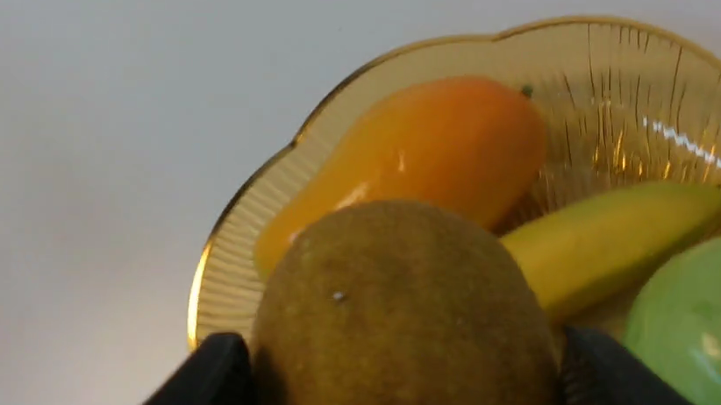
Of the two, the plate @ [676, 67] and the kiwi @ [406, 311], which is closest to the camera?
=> the kiwi
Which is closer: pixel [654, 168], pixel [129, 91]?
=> pixel [654, 168]
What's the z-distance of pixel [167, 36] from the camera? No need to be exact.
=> 45 cm
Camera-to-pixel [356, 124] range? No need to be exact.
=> 34 cm
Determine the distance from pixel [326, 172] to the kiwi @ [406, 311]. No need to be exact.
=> 23 cm
